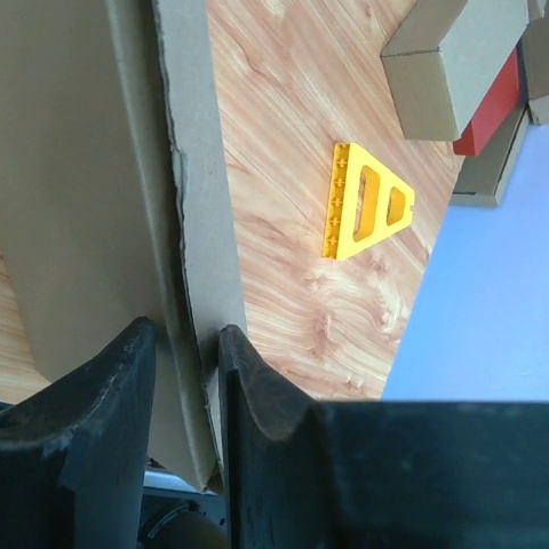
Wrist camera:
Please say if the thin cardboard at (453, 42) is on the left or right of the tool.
right
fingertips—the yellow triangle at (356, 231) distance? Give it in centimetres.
33.3
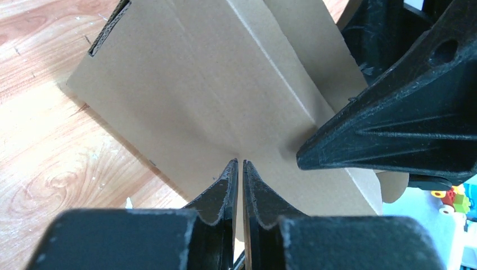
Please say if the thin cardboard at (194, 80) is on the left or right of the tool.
left
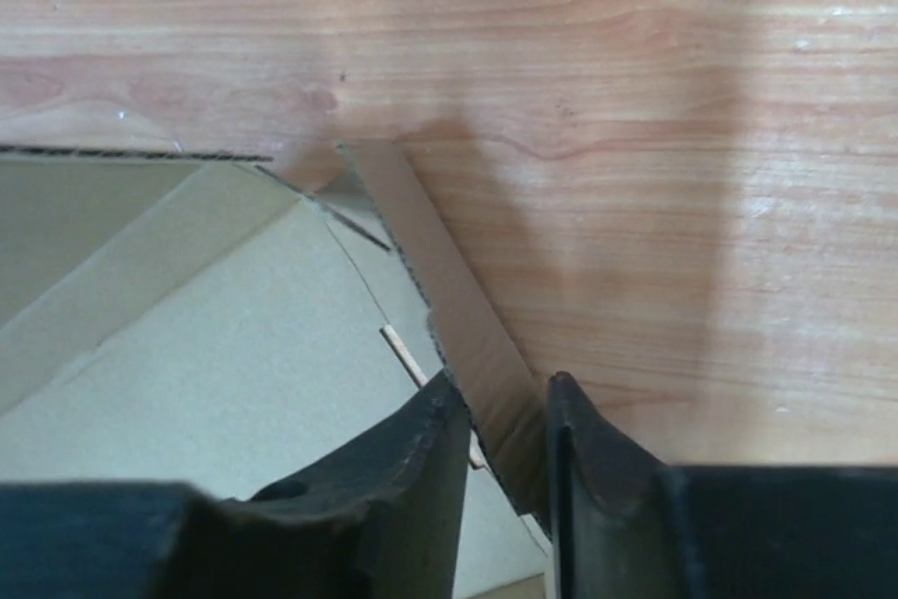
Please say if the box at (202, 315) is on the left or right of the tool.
left
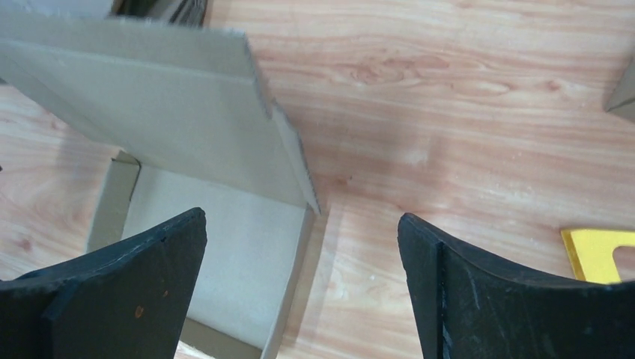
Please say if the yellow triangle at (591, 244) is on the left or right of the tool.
right
